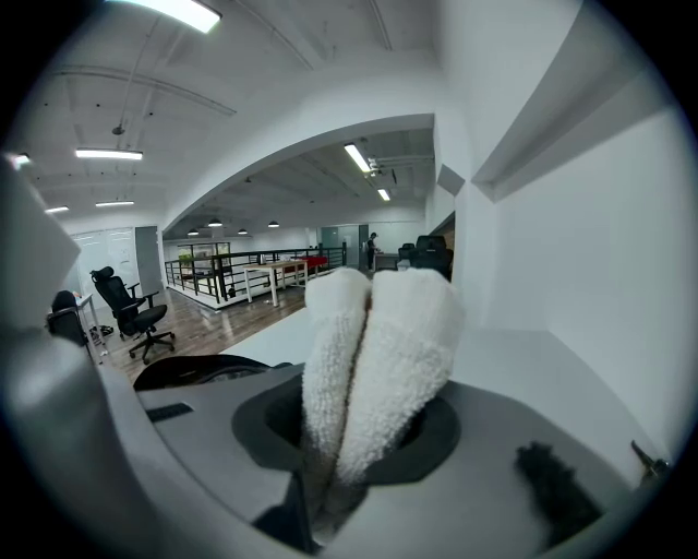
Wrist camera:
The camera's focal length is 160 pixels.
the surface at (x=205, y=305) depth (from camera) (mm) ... 2693
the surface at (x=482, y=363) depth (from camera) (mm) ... 305
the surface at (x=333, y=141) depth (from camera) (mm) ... 1375
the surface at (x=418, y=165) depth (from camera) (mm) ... 2843
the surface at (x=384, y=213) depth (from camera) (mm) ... 5270
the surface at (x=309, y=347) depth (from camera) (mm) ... 402
